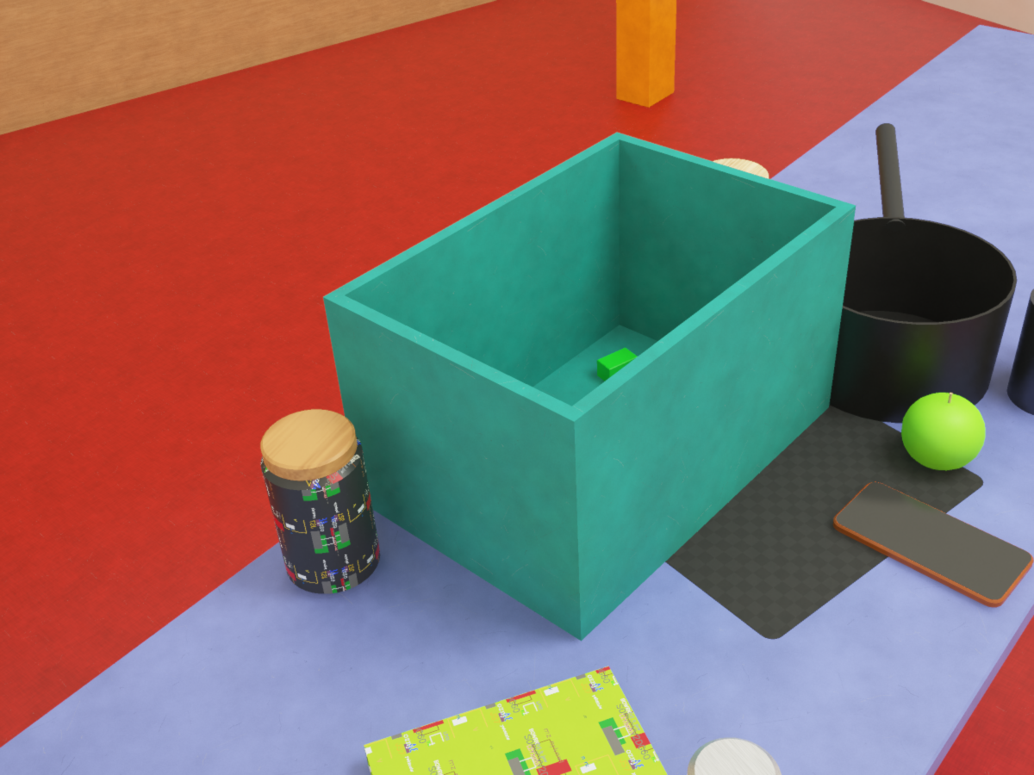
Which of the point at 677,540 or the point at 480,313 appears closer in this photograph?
the point at 677,540

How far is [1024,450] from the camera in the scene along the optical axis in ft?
3.478

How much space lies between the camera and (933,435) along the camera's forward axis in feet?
3.307

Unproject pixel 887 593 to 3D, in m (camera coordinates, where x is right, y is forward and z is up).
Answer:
(0.298, 0.930, -0.166)

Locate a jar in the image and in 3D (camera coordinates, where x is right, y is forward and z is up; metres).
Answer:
[320,500], at (-0.152, 0.896, -0.088)

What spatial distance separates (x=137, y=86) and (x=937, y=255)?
3.603 meters

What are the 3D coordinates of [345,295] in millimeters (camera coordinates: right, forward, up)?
(-137, 924, 73)

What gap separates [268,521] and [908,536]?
1600 mm

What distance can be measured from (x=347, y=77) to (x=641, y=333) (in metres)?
3.261

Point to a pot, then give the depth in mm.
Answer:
(916, 290), 1222 mm

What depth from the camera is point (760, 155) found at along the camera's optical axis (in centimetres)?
353.3

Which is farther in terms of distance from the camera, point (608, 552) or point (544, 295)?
point (544, 295)

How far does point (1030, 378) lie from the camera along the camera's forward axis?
1085 mm

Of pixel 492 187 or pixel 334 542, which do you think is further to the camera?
pixel 492 187

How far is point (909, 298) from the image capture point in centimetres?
123.0

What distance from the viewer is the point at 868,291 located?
1.236 metres

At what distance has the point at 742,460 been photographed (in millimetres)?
1015

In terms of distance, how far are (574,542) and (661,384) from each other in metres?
0.132

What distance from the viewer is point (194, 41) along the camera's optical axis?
4202mm
